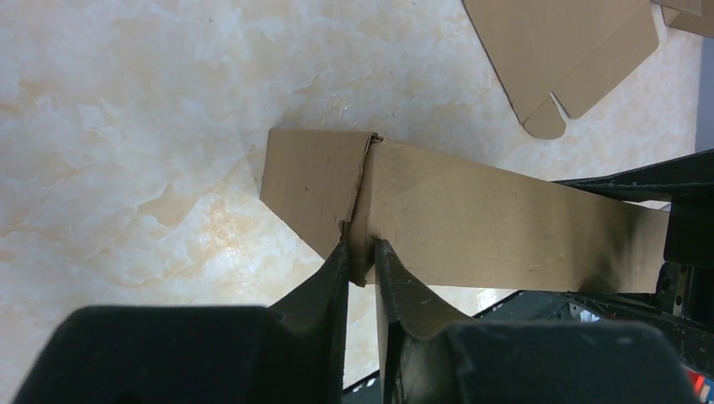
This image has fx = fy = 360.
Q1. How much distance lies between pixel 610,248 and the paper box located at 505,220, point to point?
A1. 10 cm

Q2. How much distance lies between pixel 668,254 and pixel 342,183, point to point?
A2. 22 cm

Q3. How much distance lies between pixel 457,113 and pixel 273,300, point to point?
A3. 26 cm

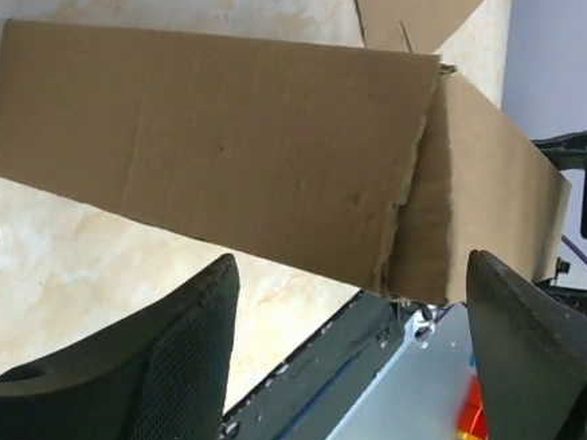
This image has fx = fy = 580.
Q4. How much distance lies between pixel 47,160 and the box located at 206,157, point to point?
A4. 7 cm

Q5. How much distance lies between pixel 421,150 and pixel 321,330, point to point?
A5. 38 cm

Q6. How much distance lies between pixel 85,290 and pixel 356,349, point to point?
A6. 33 cm

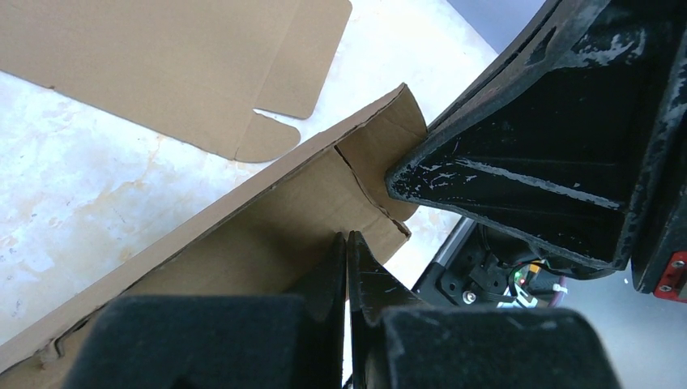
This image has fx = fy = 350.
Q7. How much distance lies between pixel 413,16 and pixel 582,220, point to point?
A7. 45 cm

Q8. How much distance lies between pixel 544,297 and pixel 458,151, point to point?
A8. 38 cm

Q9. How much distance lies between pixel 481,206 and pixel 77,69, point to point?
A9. 36 cm

